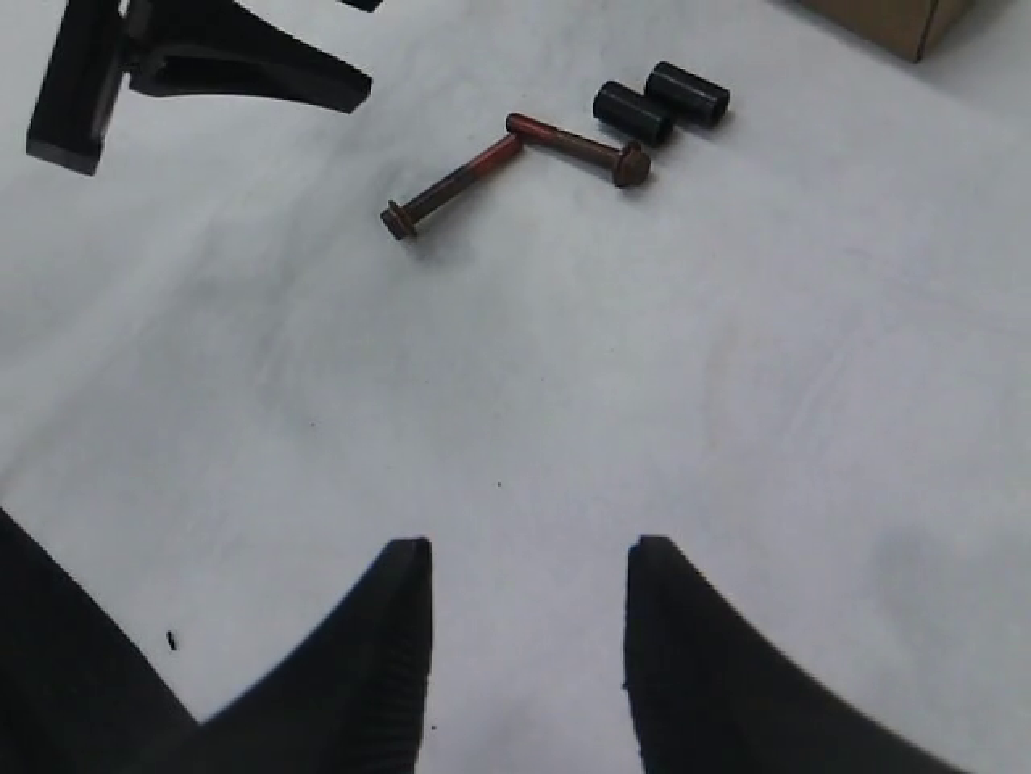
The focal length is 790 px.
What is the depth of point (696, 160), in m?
0.343
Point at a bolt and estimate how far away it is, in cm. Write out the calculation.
Location: (398, 218)
Opposite edges: (388, 229), (499, 140)
Size in pixels = sqrt((499 - 388)^2 + (229 - 140)^2) = 142 px
True size ≈ 6.6 cm
Distance = focal length * true size / size in pixels = 790 * 6.6 / 142 = 36.7 cm
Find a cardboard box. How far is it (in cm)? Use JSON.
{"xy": [907, 28], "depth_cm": 31.9}
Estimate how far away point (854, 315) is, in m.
0.305
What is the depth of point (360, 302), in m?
0.365
